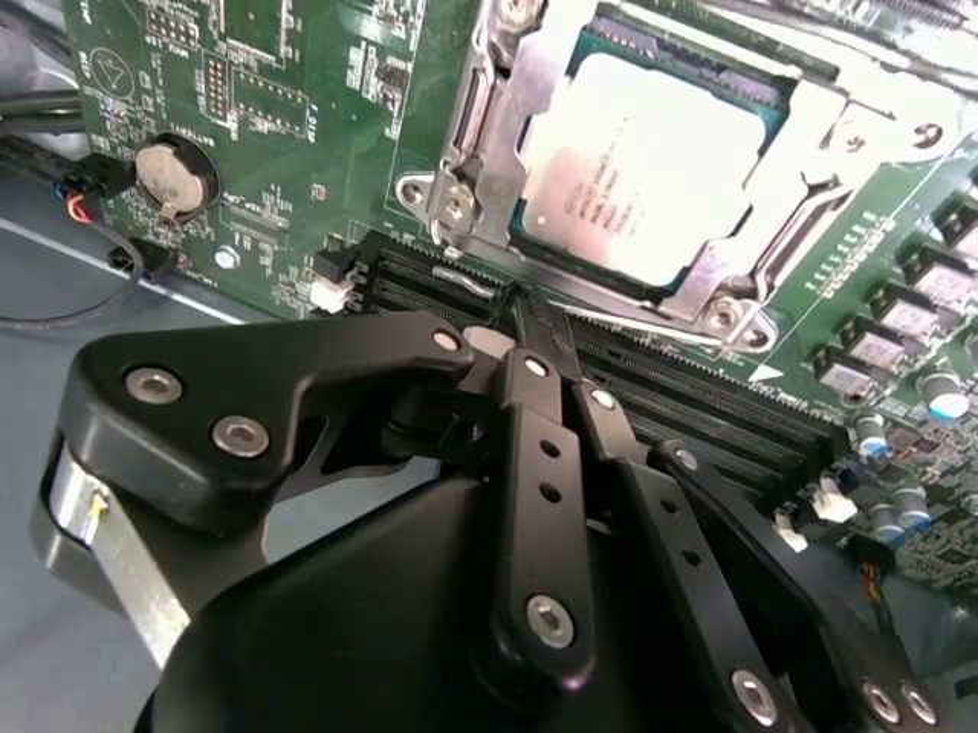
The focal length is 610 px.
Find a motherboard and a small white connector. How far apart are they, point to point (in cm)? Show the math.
Motherboard: at (286, 130), depth ≈ 15.3 cm
Small white connector: at (833, 507), depth ≈ 16.1 cm
Offset across the image ≈ 17.4 cm
Depth offset = 16.1 - 15.3 = 0.8 cm
Straight-line distance = √(offset across the image² + depth offset²) = √(17.4² + 0.8²) = 17.4 cm
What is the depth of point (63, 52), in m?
0.171
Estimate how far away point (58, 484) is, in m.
0.076
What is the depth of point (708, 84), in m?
0.115
